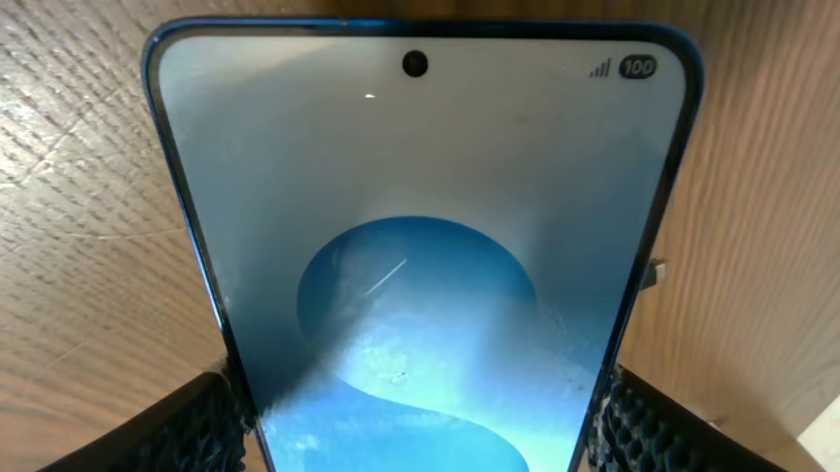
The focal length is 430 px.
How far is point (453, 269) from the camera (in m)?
0.07
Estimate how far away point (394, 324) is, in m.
0.08
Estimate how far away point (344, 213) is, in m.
0.07
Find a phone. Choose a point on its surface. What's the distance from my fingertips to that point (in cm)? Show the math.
Where the fingertips would meet: at (419, 387), depth ≈ 9.5 cm
Phone: at (424, 164), depth ≈ 6.5 cm
Forward = object depth - fingertip depth = 6.5 - 9.5 = -3.0 cm
Right of the fingertips ≈ 0.1 cm
Down from the fingertips ≈ -4.5 cm
Total distance = sqrt(forward^2 + right^2 + down^2) = sqrt((-3.0)^2 + 0.1^2 + (-4.5)^2) = 5.4 cm
